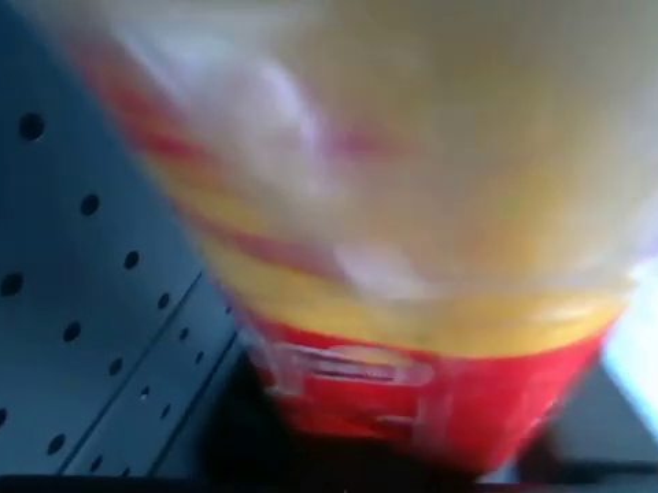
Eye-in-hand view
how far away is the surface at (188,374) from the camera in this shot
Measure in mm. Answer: About 182 mm.
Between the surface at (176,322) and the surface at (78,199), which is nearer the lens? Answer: The surface at (78,199).
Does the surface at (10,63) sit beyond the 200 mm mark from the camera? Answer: No.
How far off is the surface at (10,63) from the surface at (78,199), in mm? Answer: About 31 mm.
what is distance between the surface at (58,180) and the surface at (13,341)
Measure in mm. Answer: About 37 mm.
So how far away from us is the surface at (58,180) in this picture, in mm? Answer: About 101 mm.
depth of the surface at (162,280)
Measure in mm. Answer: About 147 mm.
